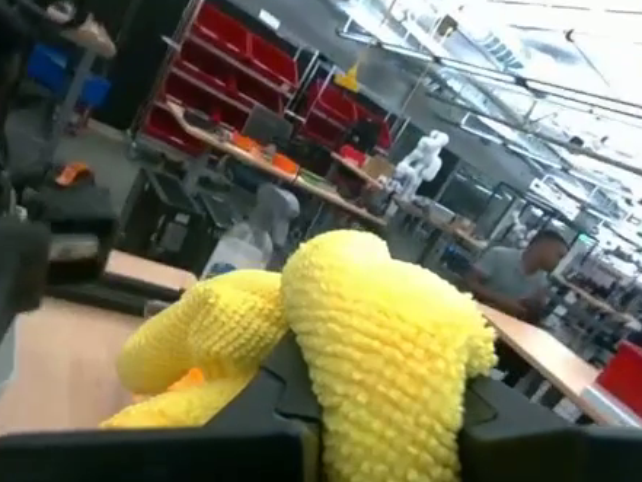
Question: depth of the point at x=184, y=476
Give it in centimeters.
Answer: 3.4 centimeters

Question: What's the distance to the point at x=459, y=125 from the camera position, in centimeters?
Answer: 506.0 centimeters

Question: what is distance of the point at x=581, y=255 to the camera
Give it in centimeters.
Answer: 457.1 centimeters

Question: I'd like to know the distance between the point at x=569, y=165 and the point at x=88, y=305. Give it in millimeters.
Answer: 5307 millimeters

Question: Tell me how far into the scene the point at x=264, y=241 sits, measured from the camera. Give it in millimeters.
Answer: 626 millimeters

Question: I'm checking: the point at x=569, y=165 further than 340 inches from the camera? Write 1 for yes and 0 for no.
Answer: 0

